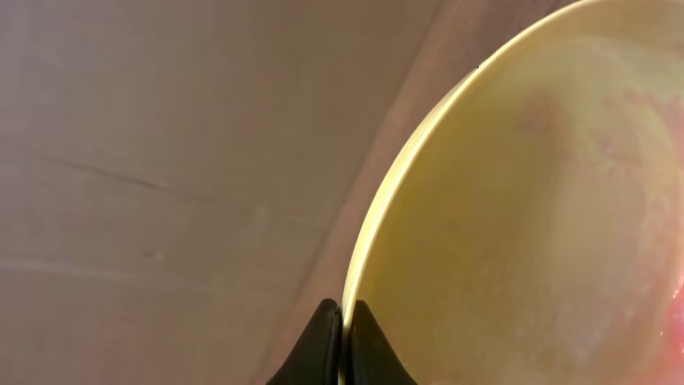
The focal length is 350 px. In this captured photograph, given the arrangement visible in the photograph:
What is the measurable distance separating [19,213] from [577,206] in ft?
1.68

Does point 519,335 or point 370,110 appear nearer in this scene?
point 519,335

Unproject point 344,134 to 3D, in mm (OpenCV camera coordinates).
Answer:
(1, -86, 503)

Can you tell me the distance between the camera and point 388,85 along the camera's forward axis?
49.6cm

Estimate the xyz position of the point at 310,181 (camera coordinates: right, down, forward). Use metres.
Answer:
(-0.050, -0.018, 0.513)

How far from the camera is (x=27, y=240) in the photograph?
0.39m

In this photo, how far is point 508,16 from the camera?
38.3 centimetres

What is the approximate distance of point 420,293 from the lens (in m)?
0.11

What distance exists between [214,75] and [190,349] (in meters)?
0.43

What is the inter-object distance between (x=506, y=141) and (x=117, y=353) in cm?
60.9

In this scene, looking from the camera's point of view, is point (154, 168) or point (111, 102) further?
point (154, 168)

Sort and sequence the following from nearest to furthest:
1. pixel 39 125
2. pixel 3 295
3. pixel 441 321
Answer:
pixel 441 321 < pixel 39 125 < pixel 3 295

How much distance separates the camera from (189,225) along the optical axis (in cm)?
46.6

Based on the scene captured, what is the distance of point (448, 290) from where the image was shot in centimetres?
11.1

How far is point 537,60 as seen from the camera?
102 millimetres

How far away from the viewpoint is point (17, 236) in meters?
0.39

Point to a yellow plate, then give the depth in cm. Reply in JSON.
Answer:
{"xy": [513, 214], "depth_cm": 11.4}
